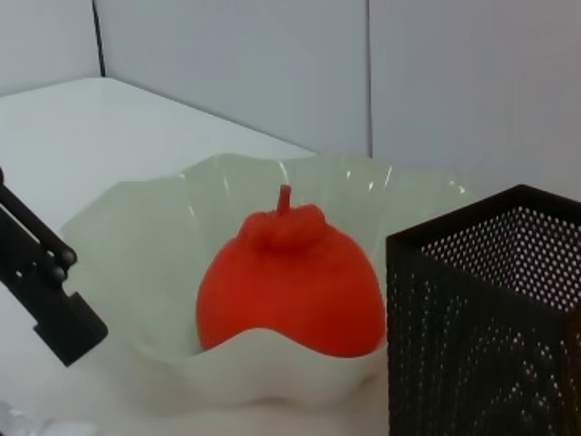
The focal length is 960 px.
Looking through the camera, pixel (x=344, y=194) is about 0.553 meters away.
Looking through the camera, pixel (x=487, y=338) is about 0.304 meters away.
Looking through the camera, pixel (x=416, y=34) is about 0.604 meters away.
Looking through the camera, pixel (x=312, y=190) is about 0.556 meters away.
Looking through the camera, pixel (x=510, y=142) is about 0.573 meters away.
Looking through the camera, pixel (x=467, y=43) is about 0.575 meters away.
